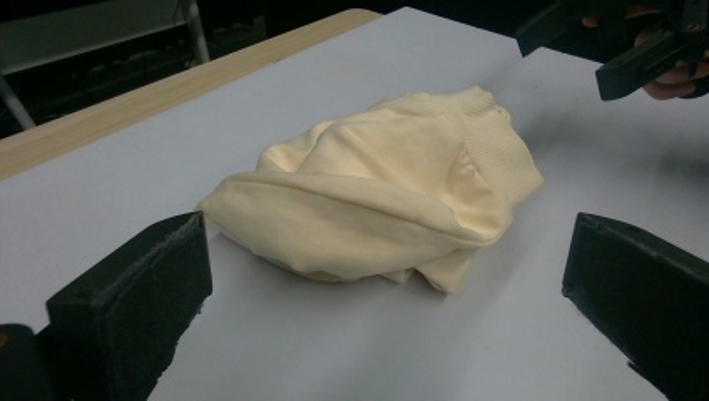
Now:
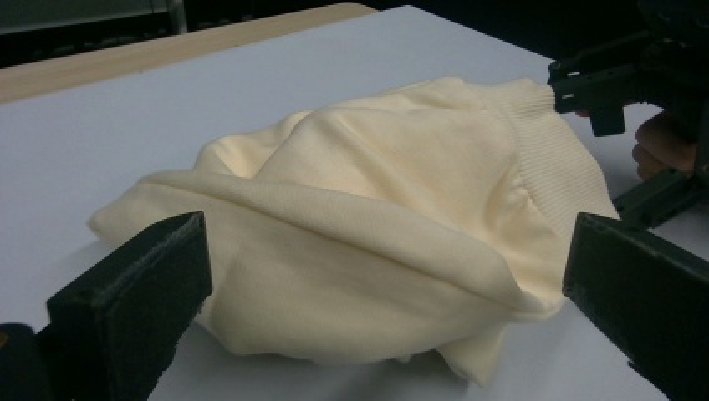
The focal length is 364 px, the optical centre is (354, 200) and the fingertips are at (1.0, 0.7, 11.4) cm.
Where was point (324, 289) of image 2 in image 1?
[345, 231]
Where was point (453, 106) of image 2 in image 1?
[421, 114]
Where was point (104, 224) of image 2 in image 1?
[209, 209]
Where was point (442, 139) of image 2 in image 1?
[413, 137]
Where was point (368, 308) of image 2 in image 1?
[371, 241]
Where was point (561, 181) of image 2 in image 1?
[498, 157]
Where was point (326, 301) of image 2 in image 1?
[347, 238]
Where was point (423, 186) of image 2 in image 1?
[403, 168]
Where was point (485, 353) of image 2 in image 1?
[453, 273]
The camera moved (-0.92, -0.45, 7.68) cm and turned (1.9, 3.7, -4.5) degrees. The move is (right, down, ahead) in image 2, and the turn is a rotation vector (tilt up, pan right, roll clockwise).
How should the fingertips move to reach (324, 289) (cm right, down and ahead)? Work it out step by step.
In image 1: (345, 231)
Lens distortion: small
Without the rotation = (345, 231) rotated by (-1.9, -3.7, 4.5) degrees = (318, 242)
Parallax in y = 242 - 289 = -47 px
Pixels from centre = 242 - 200 = 42 px
Depth = (focal length * move down - pixels from centre * move ahead) / parallax = (364 * (-0.45) - 42 * 7.68) / (-47) = (-163.8 - 322.56) / (-47) = -486.36 / (-47) = 10.3 cm
Right of the camera = (x - centre x) * depth / focal length = (324 - 354) * 10.3 / 364 = -0.8 cm
Down from the camera = (y - centre y) * depth / focal length = (289 - 200) * 10.3 / 364 = 2.5 cm
Offset = (right, down, depth) - fingertips = (-0.8, 2.5, 10.3) - (1.0, 0.7, 11.4) = (-1.8, 1.8, -1.1) cm
Would closing now pinch that exact spot? maybe
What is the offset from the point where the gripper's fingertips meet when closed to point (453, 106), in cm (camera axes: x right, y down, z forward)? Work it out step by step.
In image 1: (421, 114)
Lens distortion: small
Without the rotation = (421, 114) rotated by (-1.9, -3.7, 4.5) degrees = (403, 132)
Parallax in x = 403 - 453 = -50 px
Pixels from centre = 403 - 354 = 49 px
Depth = (focal length * move right - pixels from centre * move ahead) / parallax = (364 * (-0.92) - 49 * 7.68) / (-50) = (-334.88 - 376.32) / (-50) = -711.2 / (-50) = 14.2 cm
Right of the camera = (x - centre x) * depth / focal length = (453 - 354) * 14.2 / 364 = 3.9 cm
Down from the camera = (y - centre y) * depth / focal length = (106 - 200) * 14.2 / 364 = -3.7 cm
Offset = (right, down, depth) - fingertips = (3.9, -3.7, 14.2) - (1.0, 0.7, 11.4) = (2.9, -4.4, 2.8) cm
Would closing now pinch that exact spot? no
